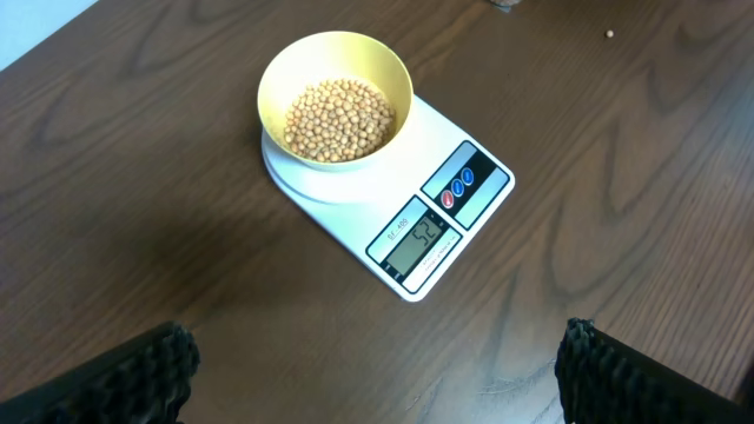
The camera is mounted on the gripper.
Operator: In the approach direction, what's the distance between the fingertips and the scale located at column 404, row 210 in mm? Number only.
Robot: 224
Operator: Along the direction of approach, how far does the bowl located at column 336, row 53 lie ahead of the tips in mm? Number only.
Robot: 277
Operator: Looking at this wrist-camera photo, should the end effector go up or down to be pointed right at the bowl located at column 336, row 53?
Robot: up
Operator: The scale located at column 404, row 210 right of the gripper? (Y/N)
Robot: Y
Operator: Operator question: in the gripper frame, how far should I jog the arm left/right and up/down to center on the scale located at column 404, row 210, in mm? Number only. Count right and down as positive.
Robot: (21, 70)
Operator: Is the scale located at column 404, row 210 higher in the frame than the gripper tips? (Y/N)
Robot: Y
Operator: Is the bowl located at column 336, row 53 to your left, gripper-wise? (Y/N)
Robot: Y
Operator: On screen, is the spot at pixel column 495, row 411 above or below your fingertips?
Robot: below
